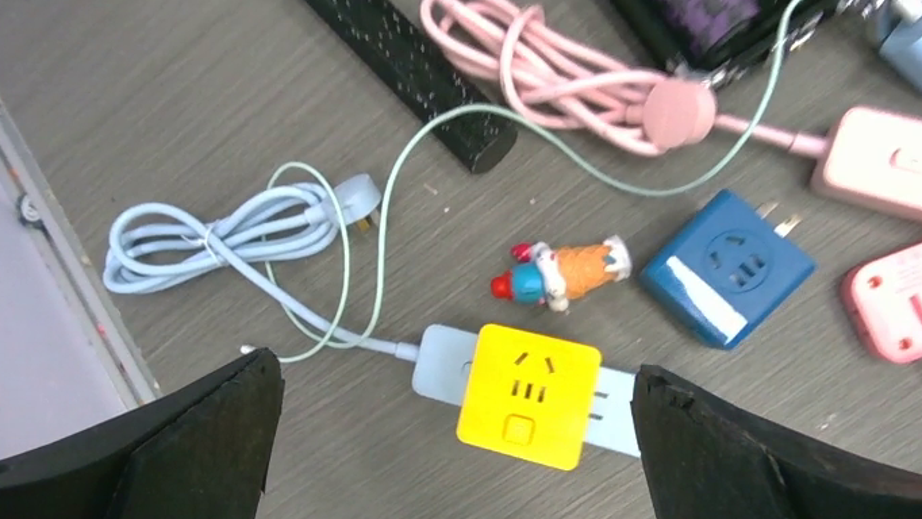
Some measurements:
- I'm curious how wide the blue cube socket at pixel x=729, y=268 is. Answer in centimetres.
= 6.3
